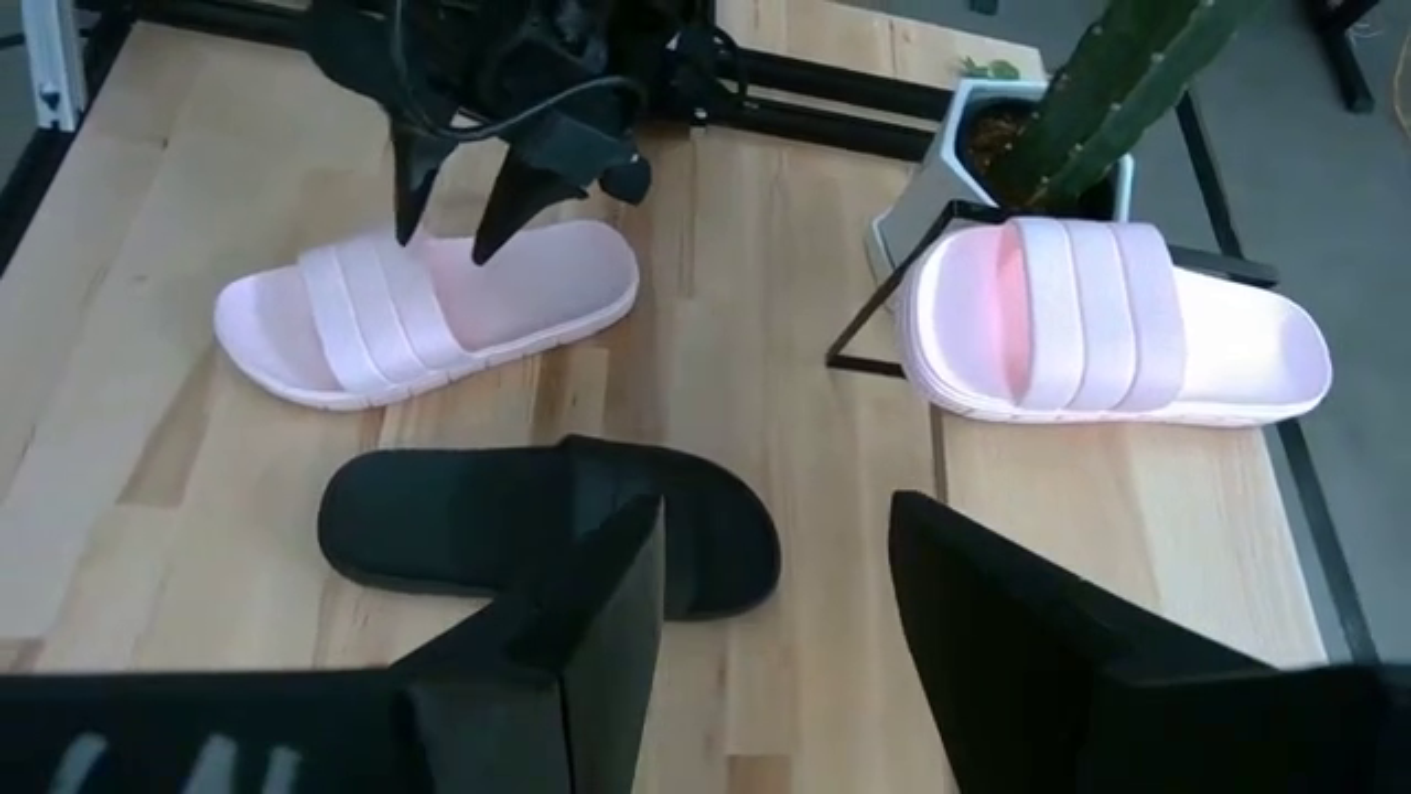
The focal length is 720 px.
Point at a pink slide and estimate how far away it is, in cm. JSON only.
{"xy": [1061, 329], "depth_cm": 31.9}
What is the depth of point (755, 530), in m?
0.427
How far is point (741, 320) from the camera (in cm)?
52.4
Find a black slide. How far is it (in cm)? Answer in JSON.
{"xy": [437, 517], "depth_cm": 39.4}
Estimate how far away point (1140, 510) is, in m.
0.351
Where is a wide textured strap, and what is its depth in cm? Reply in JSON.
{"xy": [1158, 320], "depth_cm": 32.0}
